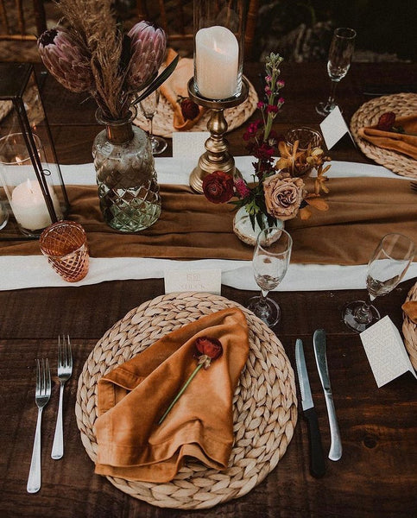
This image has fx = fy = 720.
Tell me the distance from the viewpoint to the orange napkin on placemat at pixel (155, 394). Give it in m. -> 1.07 m.
Would the spot at (325, 255) be more than 2 m from the camera in this shot? -> Nope.
Find the depth of the round woven rattan placemat at pixel (249, 401). Give it in m. -> 1.11 m.
Could you estimate how far the floral arrangement at pixel (270, 175) is from the camera? Give it in m. -> 1.23 m.
is the dinner fork at pixel (40, 403) further away than 0.6 m from cam -> Yep.
